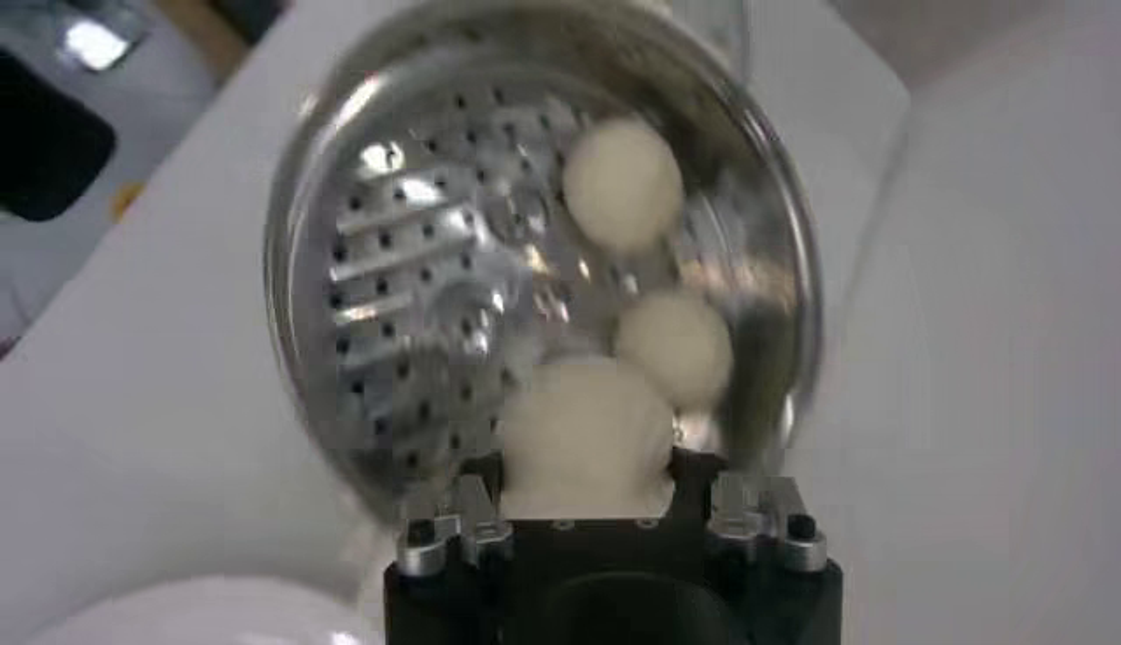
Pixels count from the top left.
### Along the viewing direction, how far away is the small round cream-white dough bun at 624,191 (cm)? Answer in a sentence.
The range from the camera to the small round cream-white dough bun at 624,191 is 33.1 centimetres.

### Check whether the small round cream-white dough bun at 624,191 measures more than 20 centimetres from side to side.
No

